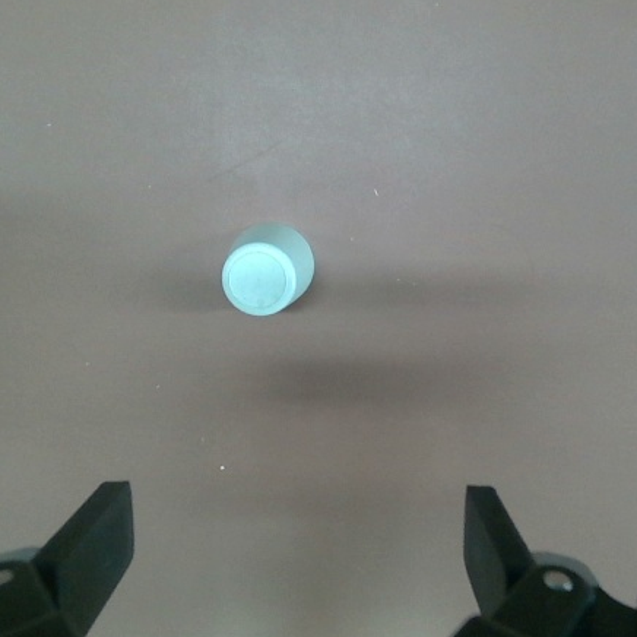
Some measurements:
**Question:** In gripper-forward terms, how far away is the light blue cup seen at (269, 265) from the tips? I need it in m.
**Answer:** About 0.264 meters, forward only.

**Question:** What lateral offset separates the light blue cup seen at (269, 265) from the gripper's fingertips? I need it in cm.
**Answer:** For the light blue cup seen at (269, 265): 4.1 centimeters to the left.

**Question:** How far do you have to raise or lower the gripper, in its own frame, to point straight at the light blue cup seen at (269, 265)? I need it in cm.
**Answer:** The up/down offset of the light blue cup seen at (269, 265) from the tool axis, in gripper coordinates, is 5.0 centimeters up.

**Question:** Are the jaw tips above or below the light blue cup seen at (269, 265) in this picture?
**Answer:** In the picture, the jaw tips are below the light blue cup seen at (269, 265).

